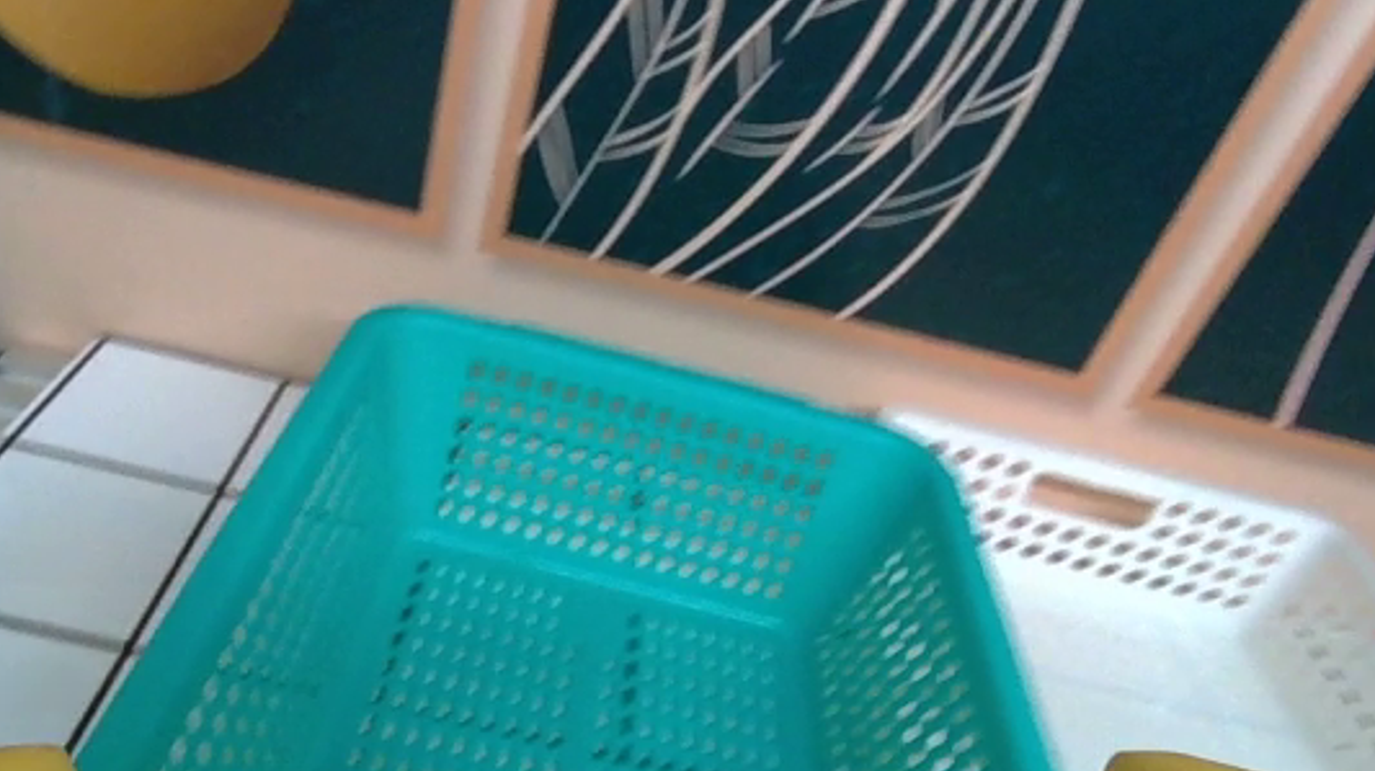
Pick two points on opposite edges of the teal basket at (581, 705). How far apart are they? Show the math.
Real size ≈ 27.1 cm
Edges: (130, 675), (1017, 675)
Size in the image = 1017 − 130 = 887 px
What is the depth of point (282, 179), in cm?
49.6
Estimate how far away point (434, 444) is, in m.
0.458
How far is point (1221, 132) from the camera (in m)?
0.455
